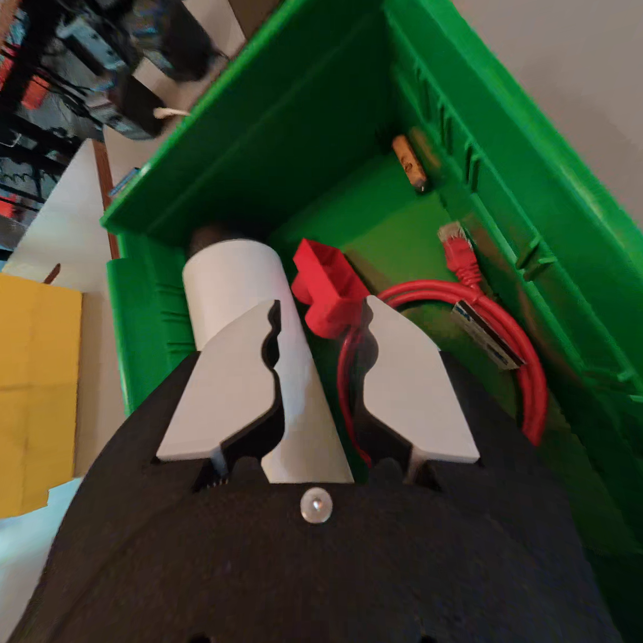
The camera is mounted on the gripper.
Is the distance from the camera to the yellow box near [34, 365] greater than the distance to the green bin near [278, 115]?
yes
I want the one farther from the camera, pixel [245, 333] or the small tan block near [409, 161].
The farther one is the small tan block near [409, 161].
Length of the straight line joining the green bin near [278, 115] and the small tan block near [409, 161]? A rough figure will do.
They're about 9 cm apart.
